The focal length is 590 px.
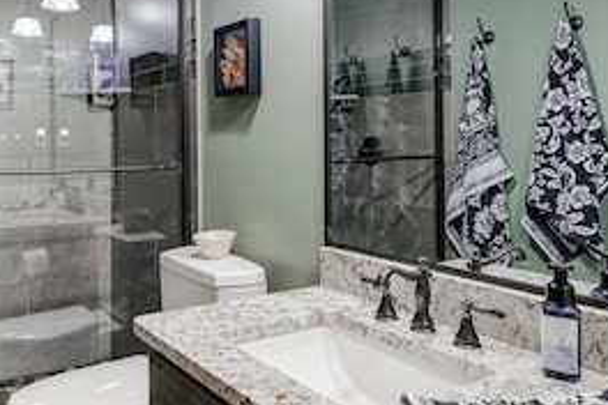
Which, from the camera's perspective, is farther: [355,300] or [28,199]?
[28,199]

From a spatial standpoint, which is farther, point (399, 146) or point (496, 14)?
point (399, 146)

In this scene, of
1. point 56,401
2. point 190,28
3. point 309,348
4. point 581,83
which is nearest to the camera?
point 581,83

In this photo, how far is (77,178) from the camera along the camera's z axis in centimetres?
248

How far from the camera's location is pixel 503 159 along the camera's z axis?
1267 millimetres

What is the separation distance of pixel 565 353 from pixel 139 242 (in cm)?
189

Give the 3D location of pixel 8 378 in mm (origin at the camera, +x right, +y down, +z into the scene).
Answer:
(-1281, 744, 2481)

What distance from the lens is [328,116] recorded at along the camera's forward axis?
5.54ft

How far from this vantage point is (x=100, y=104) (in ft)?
8.16

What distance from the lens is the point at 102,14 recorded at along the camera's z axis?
2.47 meters

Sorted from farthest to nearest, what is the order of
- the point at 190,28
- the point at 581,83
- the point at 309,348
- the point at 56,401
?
the point at 190,28
the point at 56,401
the point at 309,348
the point at 581,83

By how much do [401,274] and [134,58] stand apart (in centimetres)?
164

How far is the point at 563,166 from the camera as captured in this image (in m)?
1.16

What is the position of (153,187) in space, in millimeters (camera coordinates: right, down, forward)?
(-659, -73, 2468)

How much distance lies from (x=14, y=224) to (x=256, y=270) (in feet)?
4.00

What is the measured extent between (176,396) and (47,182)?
1575mm

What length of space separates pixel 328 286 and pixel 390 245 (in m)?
0.25

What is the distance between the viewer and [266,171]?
6.48ft

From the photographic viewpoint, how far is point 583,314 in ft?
3.64

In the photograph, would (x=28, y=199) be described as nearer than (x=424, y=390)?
No

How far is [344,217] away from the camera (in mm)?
1672

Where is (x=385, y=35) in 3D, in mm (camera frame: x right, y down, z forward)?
(197, -430, 1491)

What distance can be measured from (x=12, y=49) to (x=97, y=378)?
4.59ft
